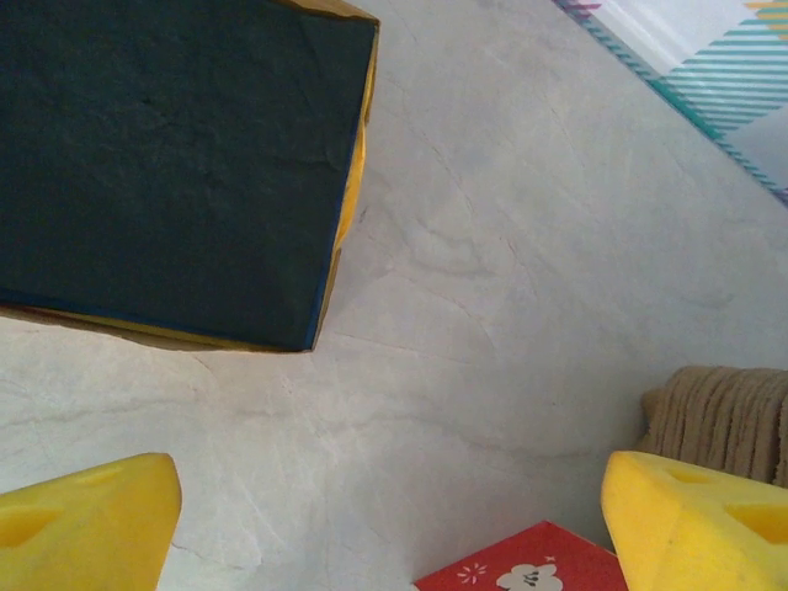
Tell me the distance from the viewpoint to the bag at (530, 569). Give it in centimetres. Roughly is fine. 29 cm
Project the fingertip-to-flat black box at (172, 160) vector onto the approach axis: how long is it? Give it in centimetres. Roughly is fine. 20 cm
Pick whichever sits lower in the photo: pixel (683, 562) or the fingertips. pixel (683, 562)
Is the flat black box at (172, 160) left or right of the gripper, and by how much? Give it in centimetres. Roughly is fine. left: 12 cm
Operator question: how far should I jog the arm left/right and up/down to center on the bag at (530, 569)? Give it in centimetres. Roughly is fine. right: 9 cm, down: 20 cm
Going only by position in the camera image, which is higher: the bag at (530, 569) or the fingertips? the fingertips
